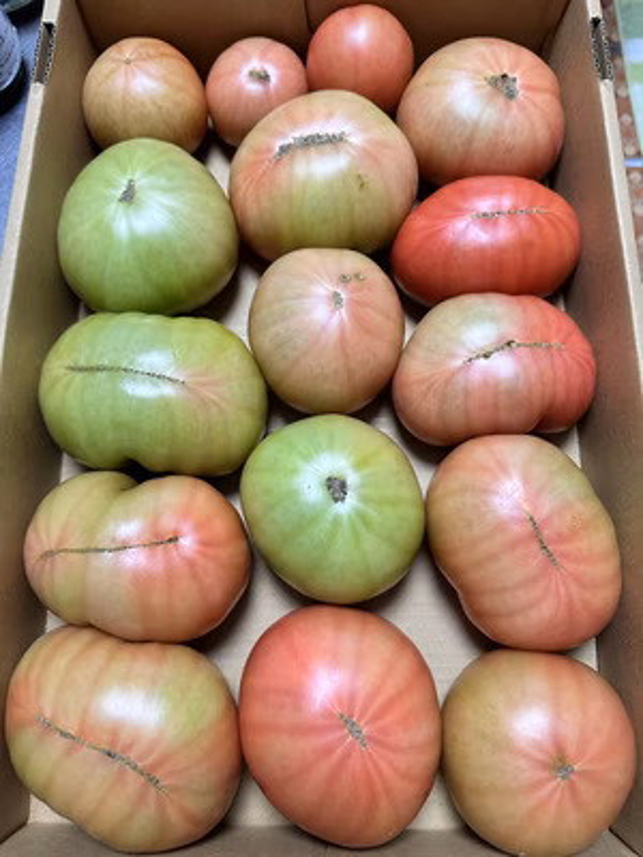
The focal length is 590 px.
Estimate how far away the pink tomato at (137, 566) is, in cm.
28.4
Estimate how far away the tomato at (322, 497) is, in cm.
30.2
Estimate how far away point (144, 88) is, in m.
0.326
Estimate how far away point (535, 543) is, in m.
0.262
